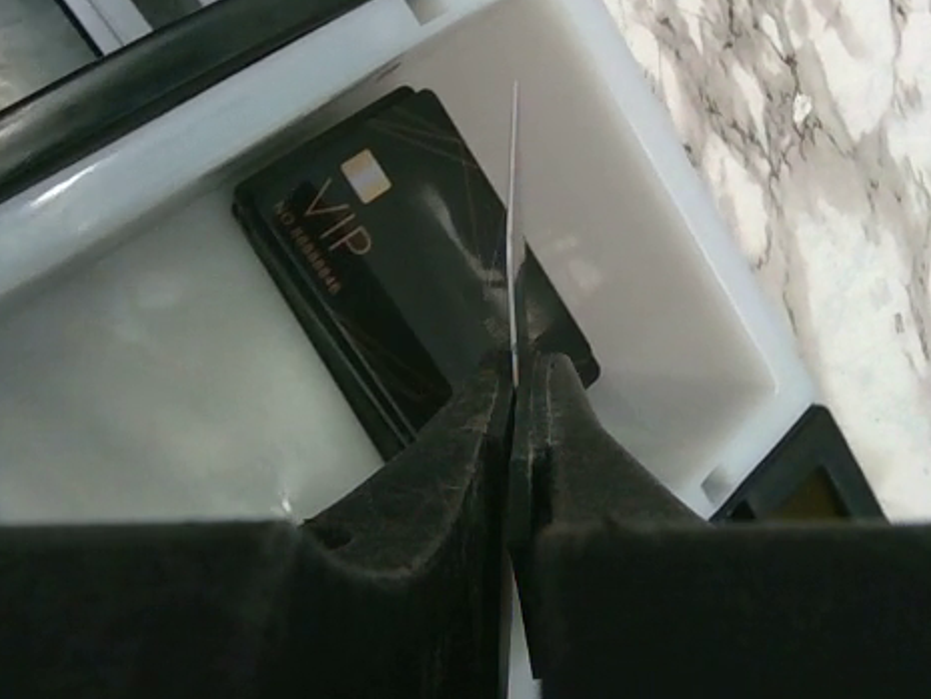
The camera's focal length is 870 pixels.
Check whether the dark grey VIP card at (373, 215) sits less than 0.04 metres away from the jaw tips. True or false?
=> false
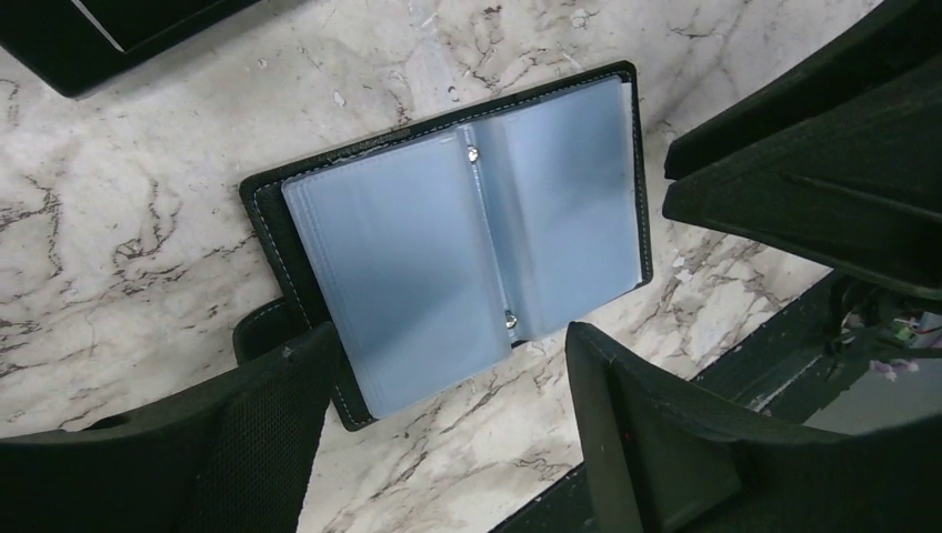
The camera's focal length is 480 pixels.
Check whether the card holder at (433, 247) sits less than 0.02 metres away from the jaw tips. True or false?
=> false
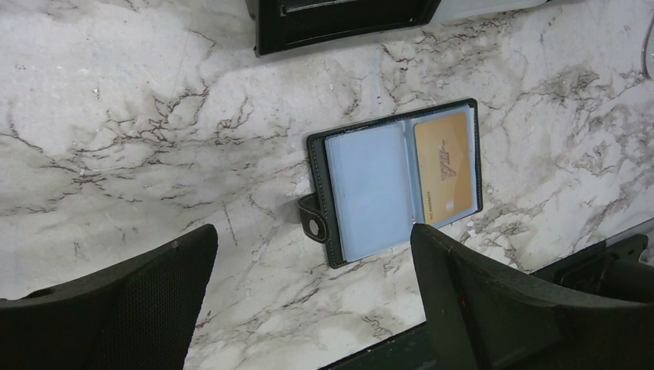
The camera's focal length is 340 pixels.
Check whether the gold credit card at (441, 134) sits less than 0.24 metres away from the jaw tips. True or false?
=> true
